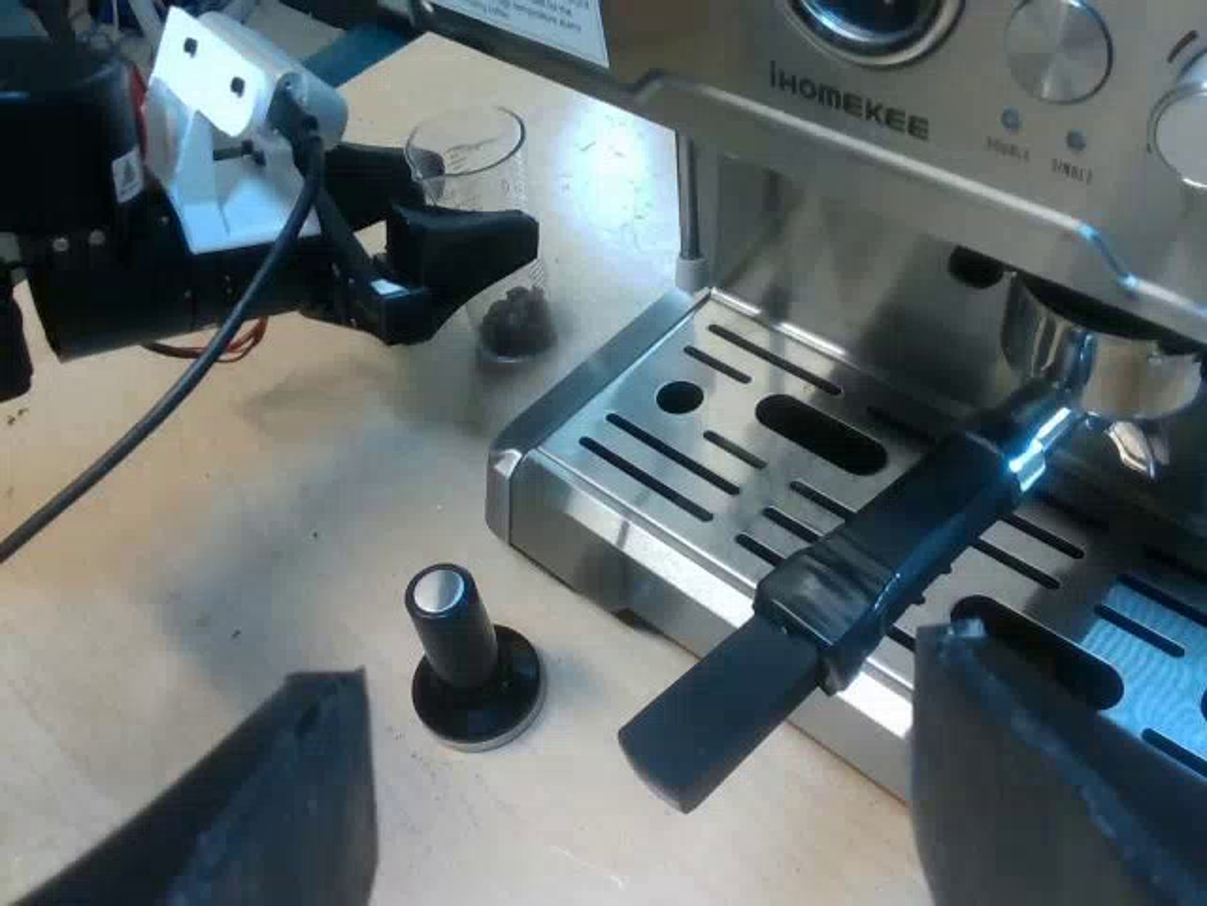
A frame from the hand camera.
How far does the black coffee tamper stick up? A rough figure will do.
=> 0.07 metres
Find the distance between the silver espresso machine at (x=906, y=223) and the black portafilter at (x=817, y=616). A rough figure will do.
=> 0.09 metres
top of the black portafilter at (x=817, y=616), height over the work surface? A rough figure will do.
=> 0.16 metres
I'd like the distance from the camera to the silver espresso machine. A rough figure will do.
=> 0.25 metres
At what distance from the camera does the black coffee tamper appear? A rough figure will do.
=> 0.42 metres
